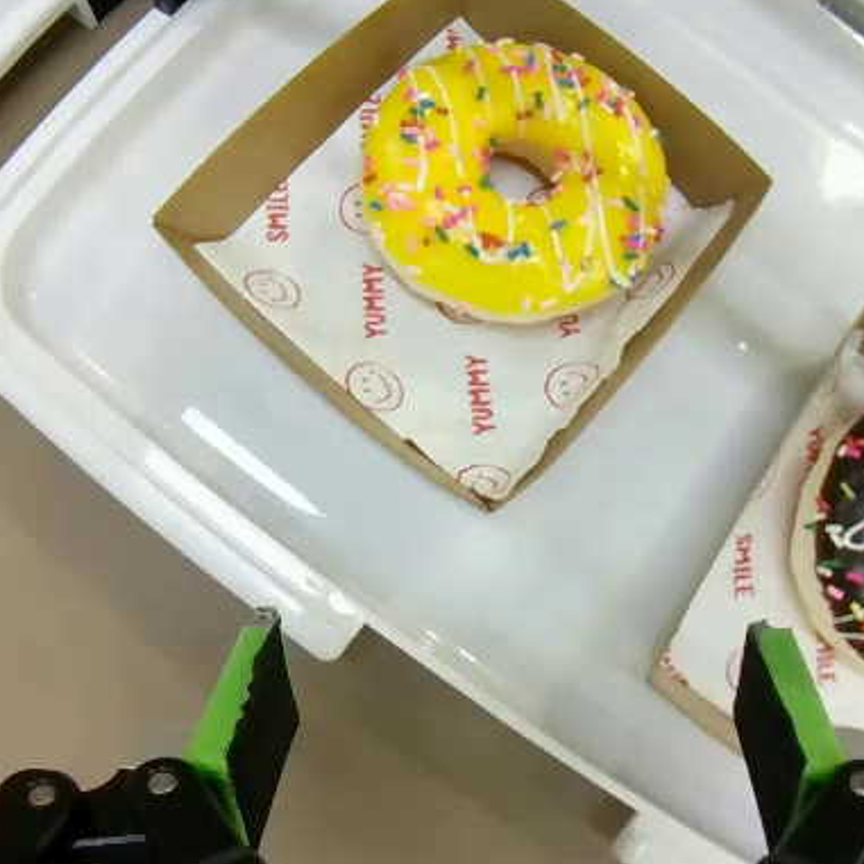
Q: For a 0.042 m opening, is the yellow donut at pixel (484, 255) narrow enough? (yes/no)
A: no
